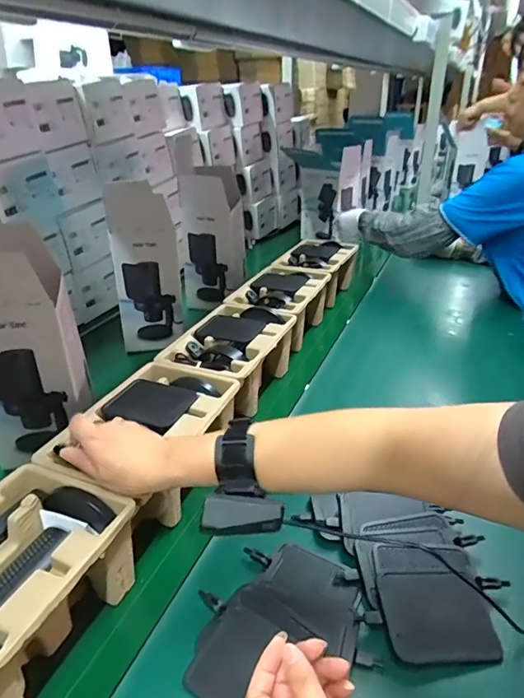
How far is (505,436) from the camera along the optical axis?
0.32m

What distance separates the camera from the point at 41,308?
0.54 m

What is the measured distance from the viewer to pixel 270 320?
778 mm

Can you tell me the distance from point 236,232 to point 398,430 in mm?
764

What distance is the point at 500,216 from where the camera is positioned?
3.173 feet

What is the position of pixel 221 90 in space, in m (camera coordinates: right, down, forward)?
(-0.128, -0.809, 1.476)

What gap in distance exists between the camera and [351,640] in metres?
0.41

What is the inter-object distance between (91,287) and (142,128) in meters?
0.42

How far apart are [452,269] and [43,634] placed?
3.896 ft

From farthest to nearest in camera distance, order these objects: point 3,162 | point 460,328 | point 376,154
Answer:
point 376,154 → point 460,328 → point 3,162

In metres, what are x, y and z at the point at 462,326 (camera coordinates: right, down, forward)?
(0.410, -0.046, 0.962)

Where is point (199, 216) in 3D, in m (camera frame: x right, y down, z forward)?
(-0.132, -0.282, 0.999)

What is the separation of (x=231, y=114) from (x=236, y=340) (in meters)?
1.05

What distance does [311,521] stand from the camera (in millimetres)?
532

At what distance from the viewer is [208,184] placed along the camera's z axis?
38.47 inches

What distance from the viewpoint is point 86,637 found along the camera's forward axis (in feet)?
1.47

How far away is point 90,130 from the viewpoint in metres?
0.98

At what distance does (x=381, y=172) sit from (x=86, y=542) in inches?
65.68

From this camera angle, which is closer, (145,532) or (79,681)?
(79,681)

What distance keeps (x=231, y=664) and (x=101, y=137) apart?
99.4 cm

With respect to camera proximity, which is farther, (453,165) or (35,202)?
(453,165)

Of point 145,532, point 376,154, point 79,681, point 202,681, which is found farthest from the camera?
point 376,154

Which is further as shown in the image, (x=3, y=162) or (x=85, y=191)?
(x=85, y=191)
